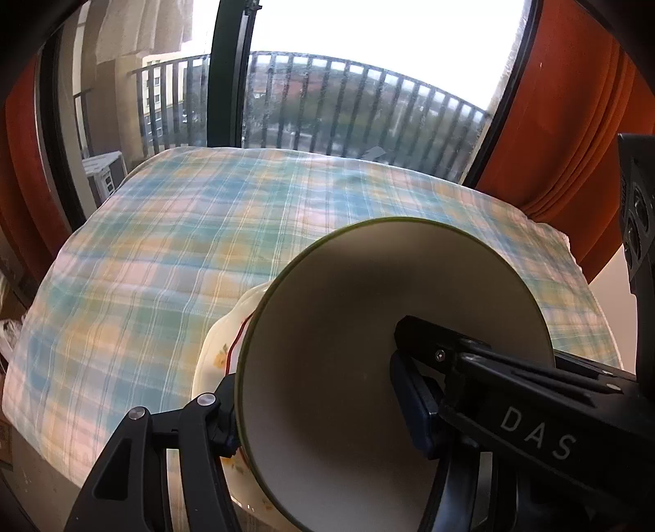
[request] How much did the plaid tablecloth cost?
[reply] Can't tell from the photo.
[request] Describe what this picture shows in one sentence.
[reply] A black gripper holds a cream, green-rimmed bowl or plate over another dish on a table with a pastel plaid cloth, in front of a window with orange curtains and a balcony railing outside.
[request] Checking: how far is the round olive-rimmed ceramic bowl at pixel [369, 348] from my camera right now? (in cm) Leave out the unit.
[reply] 12.2
